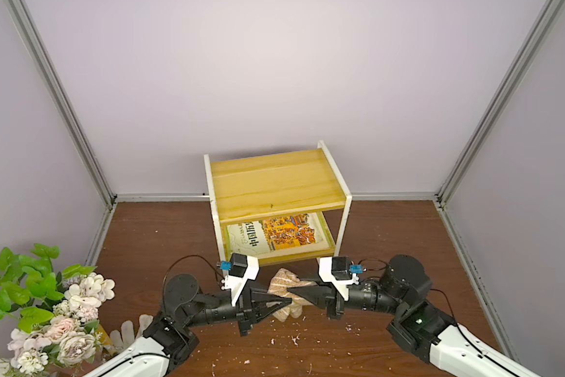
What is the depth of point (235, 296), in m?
0.615
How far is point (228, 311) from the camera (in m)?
0.630
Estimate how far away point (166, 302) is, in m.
0.571
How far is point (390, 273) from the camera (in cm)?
55.3
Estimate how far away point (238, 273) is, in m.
0.600
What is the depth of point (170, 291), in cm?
58.0
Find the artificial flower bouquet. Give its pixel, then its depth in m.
(57, 302), 0.661 m
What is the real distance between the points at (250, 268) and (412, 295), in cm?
25.7
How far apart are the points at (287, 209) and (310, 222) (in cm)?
20.4
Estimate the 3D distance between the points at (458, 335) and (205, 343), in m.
0.591
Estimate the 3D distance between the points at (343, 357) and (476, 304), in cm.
42.0
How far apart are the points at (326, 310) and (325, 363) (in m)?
0.309
